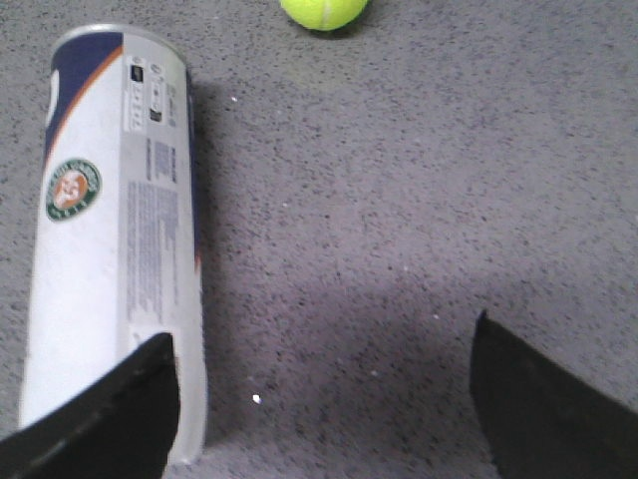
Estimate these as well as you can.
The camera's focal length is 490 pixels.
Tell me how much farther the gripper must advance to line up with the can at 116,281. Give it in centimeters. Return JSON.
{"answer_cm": 9.0}
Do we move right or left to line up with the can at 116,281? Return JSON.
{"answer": "left"}
